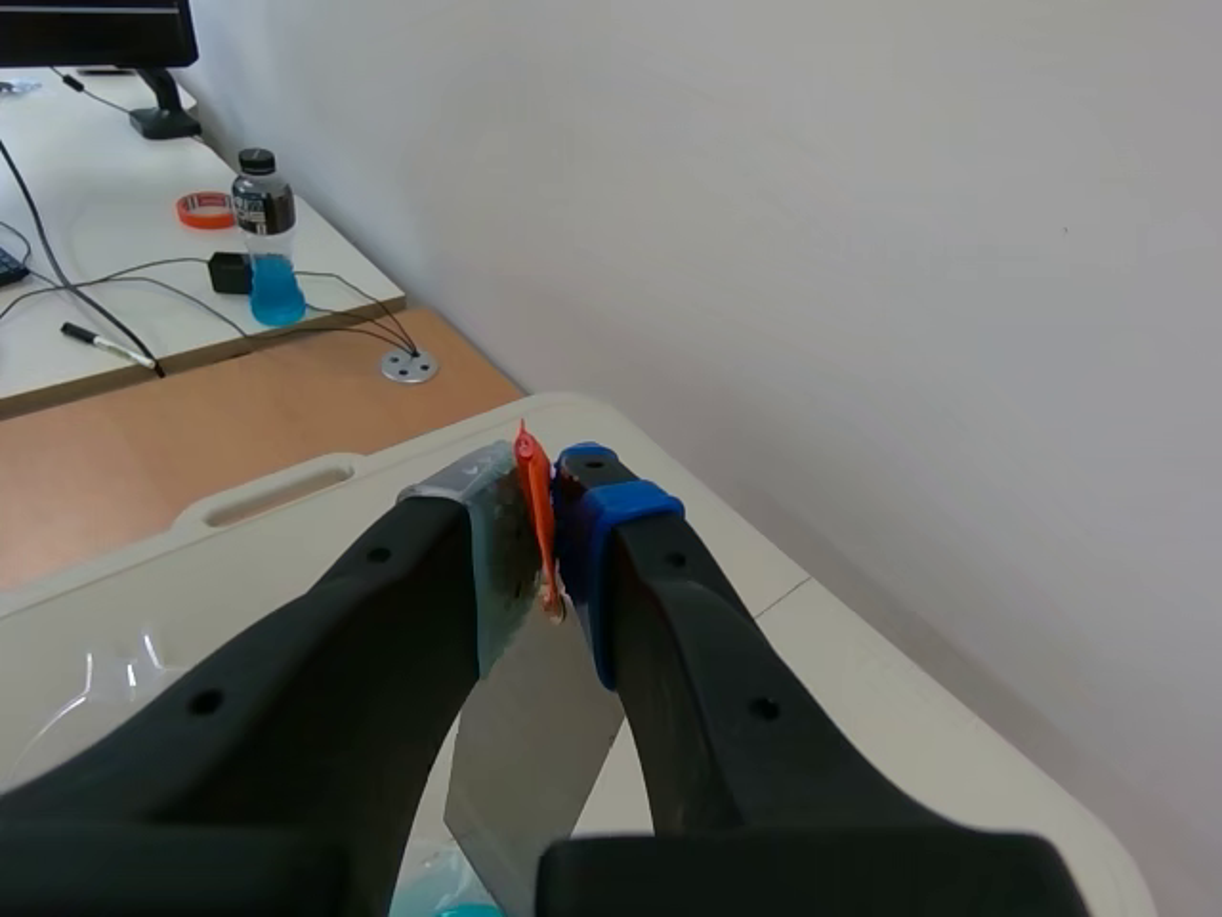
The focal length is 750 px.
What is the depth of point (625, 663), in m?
0.099
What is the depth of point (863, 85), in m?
0.519
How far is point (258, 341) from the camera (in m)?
0.963
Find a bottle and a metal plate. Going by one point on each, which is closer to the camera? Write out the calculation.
Bottle: pixel (264, 211), depth ≈ 88.1 cm
Metal plate: pixel (401, 367), depth ≈ 97.8 cm
Depths: 88.1 < 97.8
Closer: bottle
